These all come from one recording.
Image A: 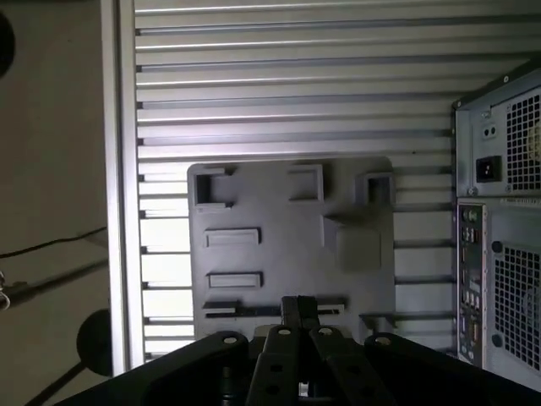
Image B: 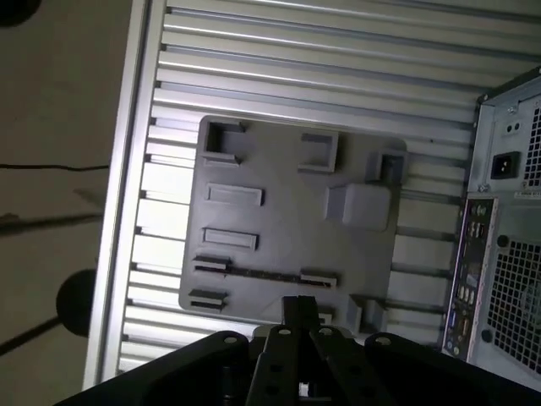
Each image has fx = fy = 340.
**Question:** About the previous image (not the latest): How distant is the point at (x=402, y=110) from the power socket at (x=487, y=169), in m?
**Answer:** 0.103 m

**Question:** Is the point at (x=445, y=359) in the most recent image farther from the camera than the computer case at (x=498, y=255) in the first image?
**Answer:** no

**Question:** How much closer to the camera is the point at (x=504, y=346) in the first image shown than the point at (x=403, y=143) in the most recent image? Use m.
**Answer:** 0.071 m

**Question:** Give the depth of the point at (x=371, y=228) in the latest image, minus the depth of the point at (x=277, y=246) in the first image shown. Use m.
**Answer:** -0.143 m

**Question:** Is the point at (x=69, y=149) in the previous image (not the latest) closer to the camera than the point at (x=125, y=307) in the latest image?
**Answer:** no

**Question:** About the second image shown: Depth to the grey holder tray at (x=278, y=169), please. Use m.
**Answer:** 0.347 m

